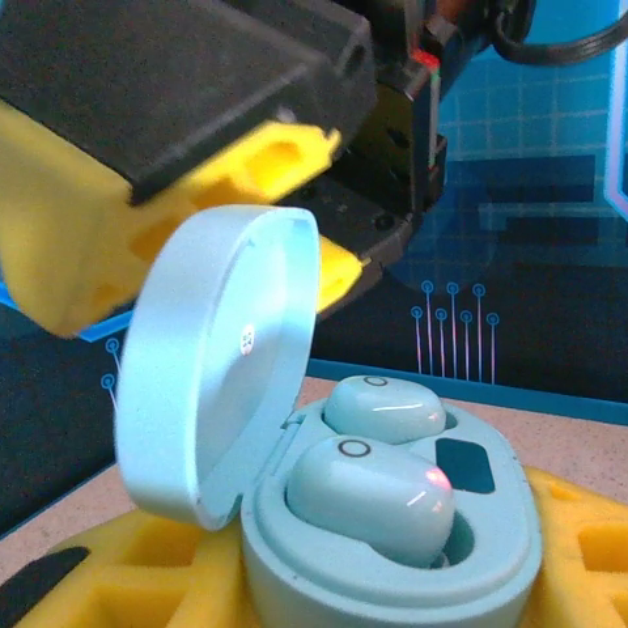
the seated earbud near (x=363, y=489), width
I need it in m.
About 0.012 m, judging by the image.

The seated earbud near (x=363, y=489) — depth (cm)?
It's about 5.7 cm away.

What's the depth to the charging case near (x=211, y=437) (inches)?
It's about 2.6 in away.

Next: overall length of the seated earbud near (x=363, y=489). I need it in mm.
I make the seated earbud near (x=363, y=489) about 19 mm.

